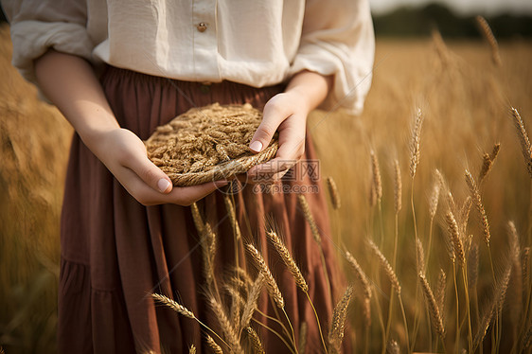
1. Camera-to-bundle of wheat range?
53.2 cm
2. Depth to the spot at (x=135, y=97), please.
61.1 cm
3. Could you estimate how far the spot at (x=267, y=62) is from the camera?
60.9 cm
